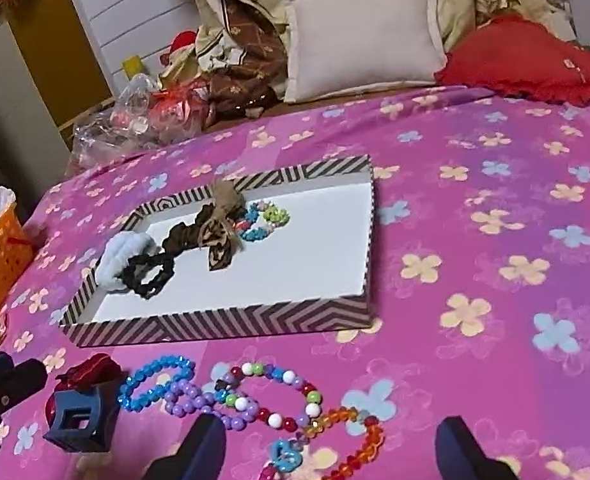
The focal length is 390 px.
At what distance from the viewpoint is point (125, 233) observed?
18.00 inches

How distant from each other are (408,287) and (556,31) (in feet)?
3.122

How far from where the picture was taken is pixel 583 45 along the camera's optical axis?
85.0 centimetres

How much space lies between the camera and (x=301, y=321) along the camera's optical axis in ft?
0.947

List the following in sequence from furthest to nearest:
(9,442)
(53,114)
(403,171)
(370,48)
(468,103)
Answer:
(53,114) > (370,48) > (468,103) > (403,171) > (9,442)

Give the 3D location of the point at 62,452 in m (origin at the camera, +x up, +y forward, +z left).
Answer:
(-0.176, 0.270, 0.217)

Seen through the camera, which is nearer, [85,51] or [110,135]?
[110,135]

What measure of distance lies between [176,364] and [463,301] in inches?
9.50

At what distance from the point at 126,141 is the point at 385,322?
94.2 cm

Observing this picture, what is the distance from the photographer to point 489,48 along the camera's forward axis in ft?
2.254

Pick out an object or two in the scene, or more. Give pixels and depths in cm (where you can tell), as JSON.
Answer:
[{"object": "blue square clip", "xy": [77, 424]}, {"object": "striped tray", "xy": [217, 324], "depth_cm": 30.6}, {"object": "blue bead bracelet", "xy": [153, 382]}]

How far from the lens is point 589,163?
0.386m

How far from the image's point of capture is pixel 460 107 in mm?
599

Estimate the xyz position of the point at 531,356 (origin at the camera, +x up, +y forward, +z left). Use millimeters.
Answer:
(-73, 221, -161)

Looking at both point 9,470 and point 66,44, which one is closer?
point 9,470

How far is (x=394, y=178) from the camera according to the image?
0.453 metres

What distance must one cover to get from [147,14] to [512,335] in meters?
1.375

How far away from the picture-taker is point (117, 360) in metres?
0.343
